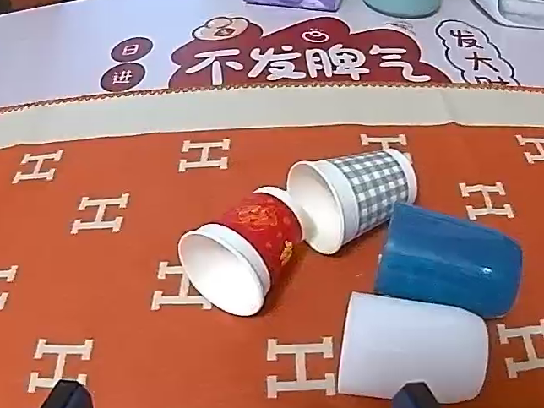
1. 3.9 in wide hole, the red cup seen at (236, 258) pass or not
yes
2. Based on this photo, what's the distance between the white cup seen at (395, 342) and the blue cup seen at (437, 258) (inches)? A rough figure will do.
3
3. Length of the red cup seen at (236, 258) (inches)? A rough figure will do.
4
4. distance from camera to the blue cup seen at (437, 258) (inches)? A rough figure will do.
13
